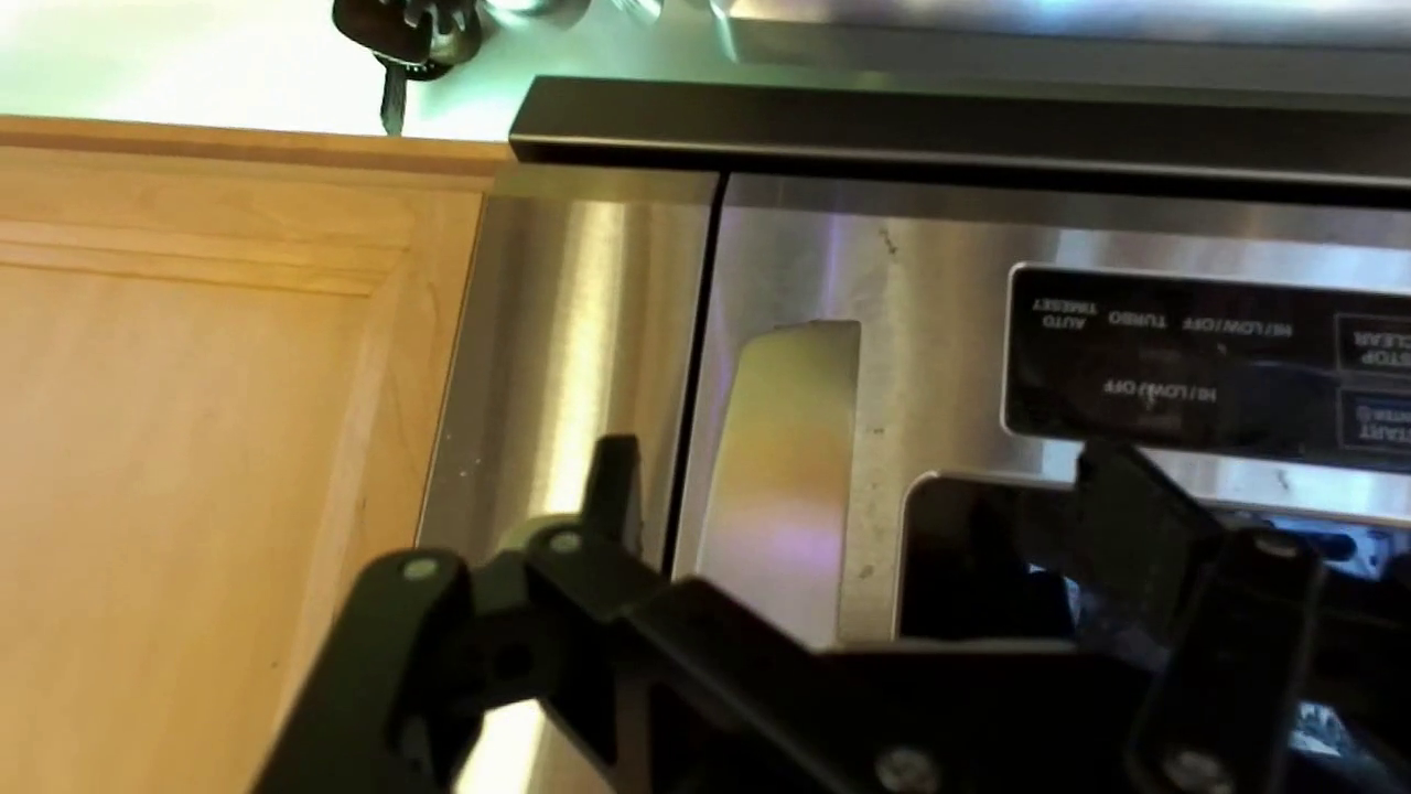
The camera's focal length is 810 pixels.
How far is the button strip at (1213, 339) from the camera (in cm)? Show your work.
Real size: about 4.8 cm
Opposite edges: (1204, 452), (1218, 279)
Size in the image = sqrt((1218 - 1204)^2 + (452 - 279)^2) = 174 px
Distance = focal length * real size / size in the image = 810 * 4.8 / 174 = 22.3 cm
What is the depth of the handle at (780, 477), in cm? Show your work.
Real size: about 3.4 cm
Opposite edges: (712, 470), (849, 485)
Size in the image = sqrt((849 - 712)^2 + (485 - 470)^2) = 138 px
Distance = focal length * real size / size in the image = 810 * 3.4 / 138 = 20.0 cm
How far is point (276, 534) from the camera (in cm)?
32.8
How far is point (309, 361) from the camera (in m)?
0.343
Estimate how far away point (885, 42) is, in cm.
55.7
